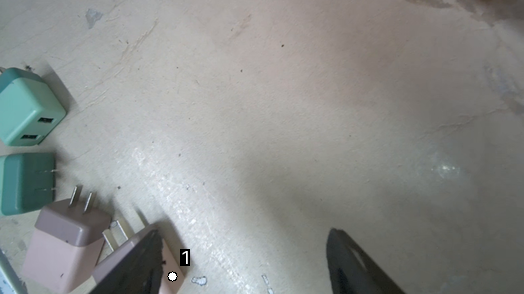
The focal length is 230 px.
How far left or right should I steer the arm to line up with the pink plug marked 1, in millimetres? left: 52
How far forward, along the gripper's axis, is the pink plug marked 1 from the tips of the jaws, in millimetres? 31
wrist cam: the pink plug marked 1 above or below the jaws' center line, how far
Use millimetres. down: 75
